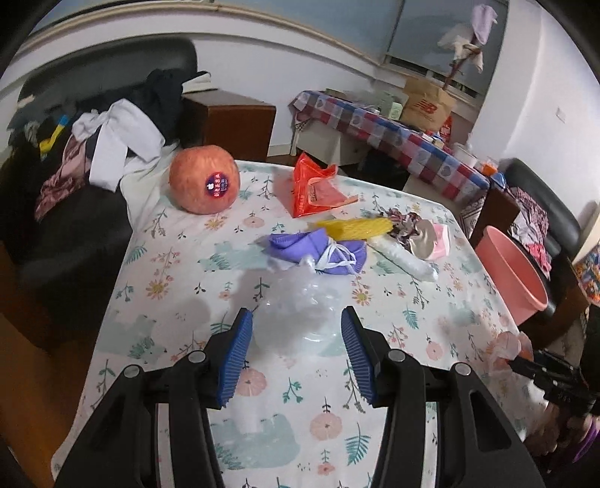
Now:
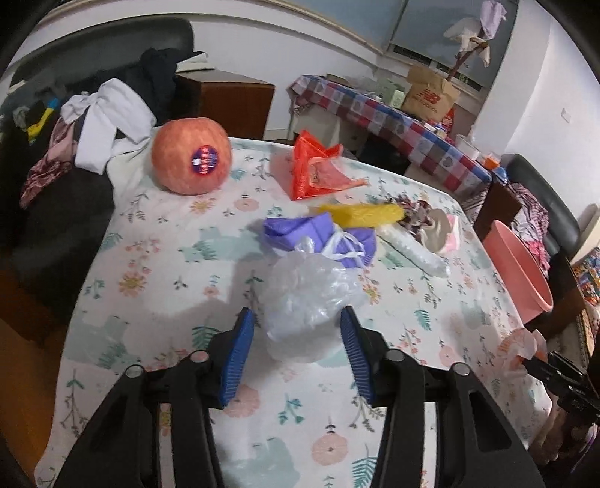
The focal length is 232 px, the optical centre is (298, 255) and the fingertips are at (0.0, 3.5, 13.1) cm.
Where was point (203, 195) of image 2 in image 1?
[216, 214]
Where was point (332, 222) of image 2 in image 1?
[327, 236]
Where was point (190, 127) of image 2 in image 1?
[203, 156]
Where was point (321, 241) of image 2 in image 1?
[317, 253]
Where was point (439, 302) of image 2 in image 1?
[427, 303]
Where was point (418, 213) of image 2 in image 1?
[406, 224]
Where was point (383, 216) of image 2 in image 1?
[371, 229]
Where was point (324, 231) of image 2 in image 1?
[320, 244]
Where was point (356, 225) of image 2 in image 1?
[348, 237]
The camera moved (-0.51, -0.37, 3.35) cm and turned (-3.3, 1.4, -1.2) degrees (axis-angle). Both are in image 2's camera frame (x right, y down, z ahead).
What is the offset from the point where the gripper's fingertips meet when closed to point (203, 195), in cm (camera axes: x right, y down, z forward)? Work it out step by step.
Match in image 1: (216, 214)
Lens distortion: small
Corrected for the turn = (216, 214) rotated by (3.3, -1.4, 1.2) degrees = (210, 198)
Shift in x = 210 - 203 = 7 px, too small to triangulate
Depth ~ 20.7 cm
Right of the camera ~ -9.2 cm
Down from the camera ~ -5.8 cm
Offset = (right, down, depth) - fingertips = (-9.2, -5.8, 20.7) - (0.0, 3.5, 13.1) = (-9.2, -9.3, 7.6) cm
Between the fingers? no
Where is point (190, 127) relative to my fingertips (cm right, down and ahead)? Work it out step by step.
Match in image 1: (203, 156)
Lens distortion: too large to triangulate
Depth ~ 15.4 cm
Right of the camera ~ -8.9 cm
Down from the camera ~ -10.5 cm
Offset = (right, down, depth) - fingertips = (-8.9, -10.5, 15.4) - (0.0, 3.5, 13.1) = (-8.9, -14.0, 2.3) cm
Between the fingers? no
